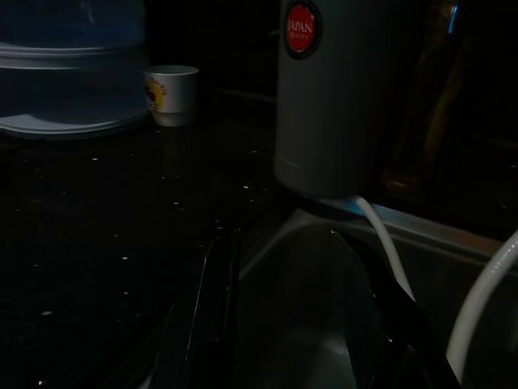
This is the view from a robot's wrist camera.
how far is the small cup from the camera along each axis (x right, y down, z forward)? give three numbers in metres. -0.128, -0.149, 0.473
What would the coordinates of the white tube be in the camera's reference frame (x right, y down, z forward), in metres? 0.124, 0.081, 0.196
